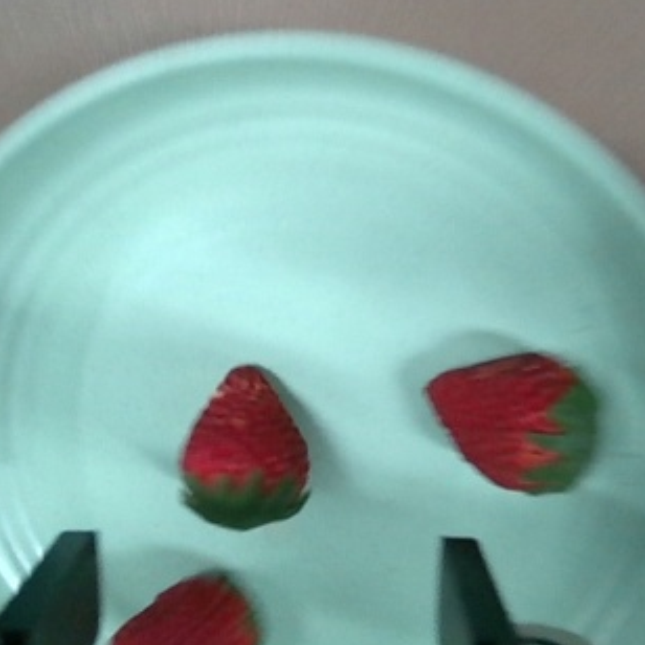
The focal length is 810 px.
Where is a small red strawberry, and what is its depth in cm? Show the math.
Location: (518, 411)
Opposite edges: (454, 442), (595, 409)
Size in the image = √((595 - 454)² + (442 - 409)²) = 145 px
Actual size ≈ 3.3 cm
Depth = focal length × actual size / size in the image = 810 × 3.3 / 145 = 18.4 cm
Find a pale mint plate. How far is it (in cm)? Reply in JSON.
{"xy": [361, 216], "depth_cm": 19.0}
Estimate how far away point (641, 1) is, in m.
0.181
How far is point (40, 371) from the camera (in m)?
0.204
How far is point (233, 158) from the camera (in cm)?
18.7
